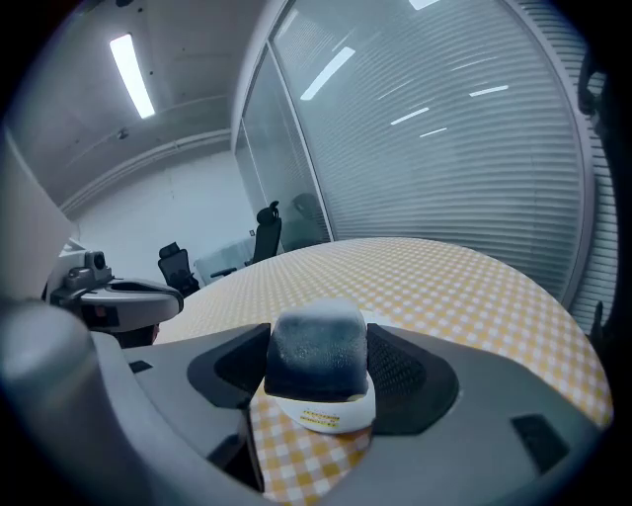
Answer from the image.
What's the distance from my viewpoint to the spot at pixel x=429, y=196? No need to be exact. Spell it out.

sixteen inches

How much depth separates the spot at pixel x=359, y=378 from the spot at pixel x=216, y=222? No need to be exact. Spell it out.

ninety inches

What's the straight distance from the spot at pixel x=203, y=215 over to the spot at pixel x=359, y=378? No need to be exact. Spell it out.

one hundred twenty inches

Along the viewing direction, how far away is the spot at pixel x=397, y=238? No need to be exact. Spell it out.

eighteen inches

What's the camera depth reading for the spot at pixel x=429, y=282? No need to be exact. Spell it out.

nine inches

